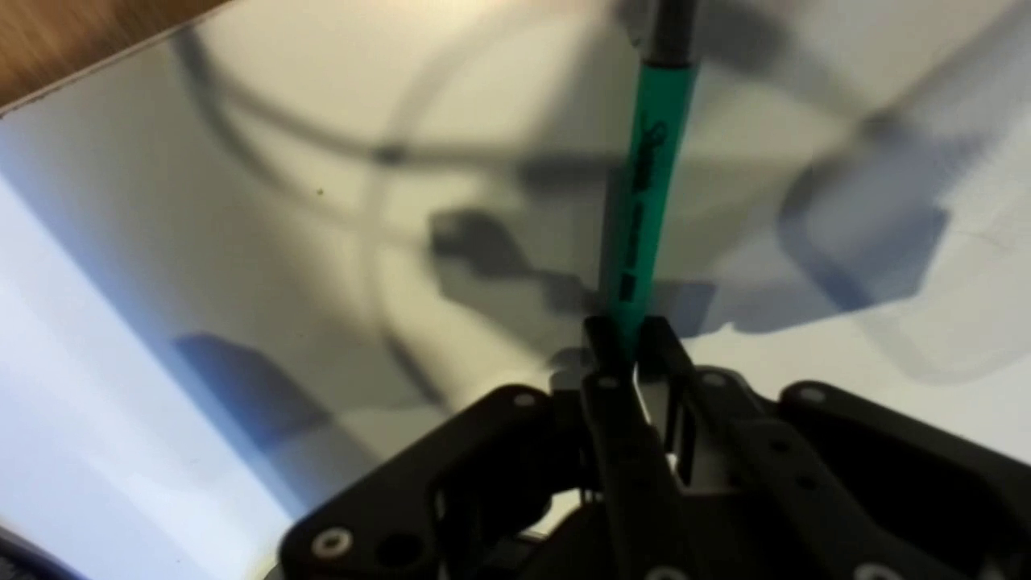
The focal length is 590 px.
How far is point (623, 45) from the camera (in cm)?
12.5
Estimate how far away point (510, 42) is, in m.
0.125
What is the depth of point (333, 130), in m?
0.137
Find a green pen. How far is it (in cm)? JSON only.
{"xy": [667, 75], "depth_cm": 12.0}
